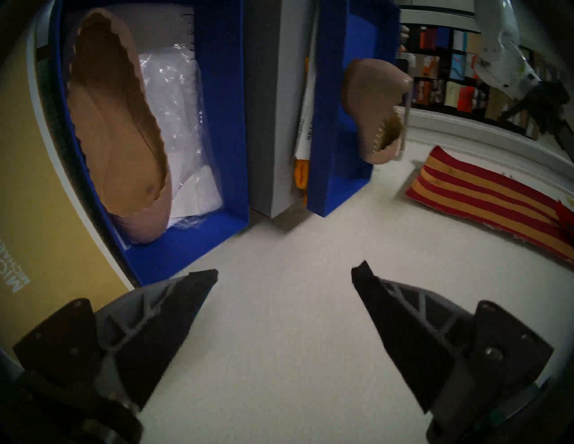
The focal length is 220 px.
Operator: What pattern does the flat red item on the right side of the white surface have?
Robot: It has red and yellowish-tan stripes.
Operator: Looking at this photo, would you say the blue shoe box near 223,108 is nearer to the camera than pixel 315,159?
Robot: yes
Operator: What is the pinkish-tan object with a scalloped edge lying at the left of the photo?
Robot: It is a flat slip-on shoe.
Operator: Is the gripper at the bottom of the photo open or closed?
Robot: It is open
